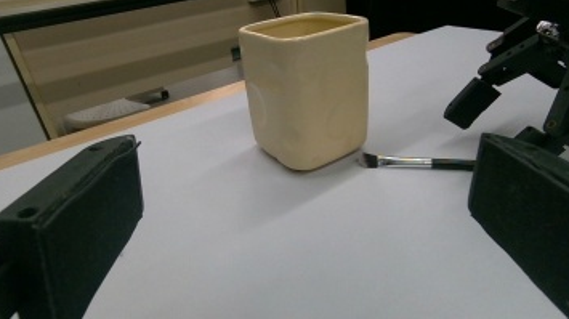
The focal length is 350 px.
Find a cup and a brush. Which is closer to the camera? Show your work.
Cup: at (302, 50), depth ≈ 23.0 cm
Brush: at (371, 161), depth ≈ 27.8 cm
Depths: 23.0 < 27.8
Closer to the camera: cup
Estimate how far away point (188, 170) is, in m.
0.305
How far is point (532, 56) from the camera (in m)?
0.240
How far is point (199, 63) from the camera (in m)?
1.533
